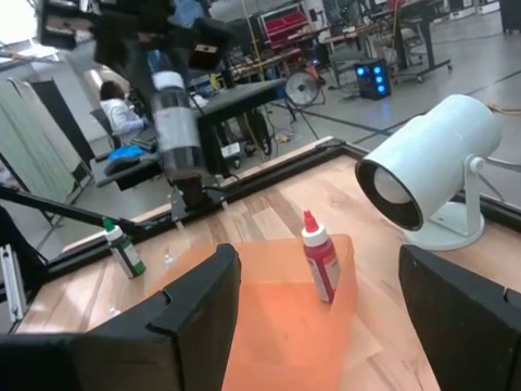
Operator: Looking at the image, are the gripper's fingertips to the left or to the right of the pink-topped bottle at pixel (320, 251)?
A. right
B. left
Robot: B. left
Operator: camera frame: the location of the orange-red cap at pixel (310, 222) relative to the pink-topped bottle at pixel (320, 251), as left/right, up/down, forward/back distances?
A. 1.1 cm left, 3.3 cm down, 0.3 cm back
B. 1.1 cm left, 3.3 cm up, 0.3 cm back
Robot: B. 1.1 cm left, 3.3 cm up, 0.3 cm back
